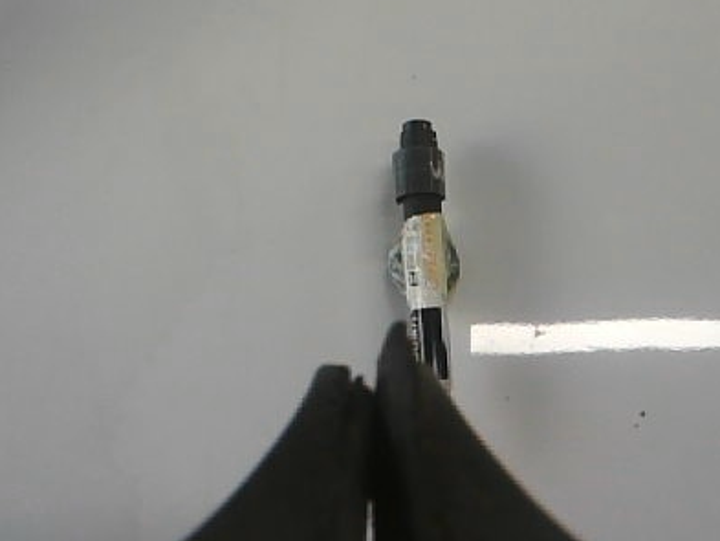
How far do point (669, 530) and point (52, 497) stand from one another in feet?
0.814

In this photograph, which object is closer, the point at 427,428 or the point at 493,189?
the point at 427,428

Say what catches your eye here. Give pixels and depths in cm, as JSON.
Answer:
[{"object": "black marker pen", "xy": [424, 219], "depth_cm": 36.1}]

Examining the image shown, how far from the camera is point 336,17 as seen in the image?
0.405m

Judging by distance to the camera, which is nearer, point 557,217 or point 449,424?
point 449,424

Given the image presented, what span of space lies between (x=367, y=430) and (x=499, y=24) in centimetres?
32.2

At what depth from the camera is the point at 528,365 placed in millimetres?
375

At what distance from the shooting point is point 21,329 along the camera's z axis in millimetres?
388

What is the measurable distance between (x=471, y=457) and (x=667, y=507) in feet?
0.976

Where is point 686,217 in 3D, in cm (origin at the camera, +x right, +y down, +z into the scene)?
(13.9, -2.3, 38.2)

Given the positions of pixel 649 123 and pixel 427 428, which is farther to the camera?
pixel 649 123

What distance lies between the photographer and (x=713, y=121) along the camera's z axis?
15.29 inches

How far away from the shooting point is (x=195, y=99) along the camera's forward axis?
15.82 inches

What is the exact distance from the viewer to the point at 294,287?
15.19 inches

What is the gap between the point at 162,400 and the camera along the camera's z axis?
38.0cm

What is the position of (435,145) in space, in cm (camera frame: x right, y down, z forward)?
(3.1, -5.1, 36.6)

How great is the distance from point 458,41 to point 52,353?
223mm

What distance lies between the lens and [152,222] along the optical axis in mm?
393
